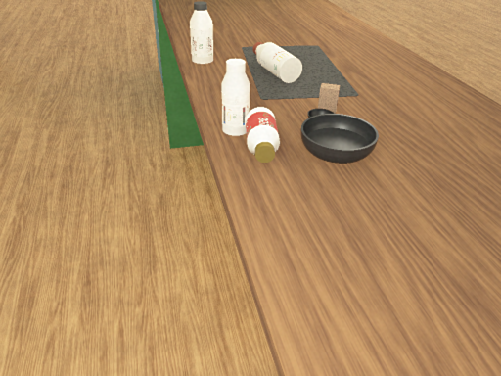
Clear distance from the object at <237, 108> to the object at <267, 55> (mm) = 196
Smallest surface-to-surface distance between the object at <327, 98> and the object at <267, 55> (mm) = 128
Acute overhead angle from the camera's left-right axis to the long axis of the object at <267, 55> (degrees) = 64
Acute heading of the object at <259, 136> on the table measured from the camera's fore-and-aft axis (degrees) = 4
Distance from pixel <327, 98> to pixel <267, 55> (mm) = 220
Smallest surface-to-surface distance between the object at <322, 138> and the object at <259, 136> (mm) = 38
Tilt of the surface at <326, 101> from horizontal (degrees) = 90
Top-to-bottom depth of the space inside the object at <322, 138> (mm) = 24
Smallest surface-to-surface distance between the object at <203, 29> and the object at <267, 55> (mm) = 94
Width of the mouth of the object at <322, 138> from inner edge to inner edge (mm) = 118
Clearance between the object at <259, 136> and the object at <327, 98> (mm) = 122
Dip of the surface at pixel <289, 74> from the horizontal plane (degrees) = 90
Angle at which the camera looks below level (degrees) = 36
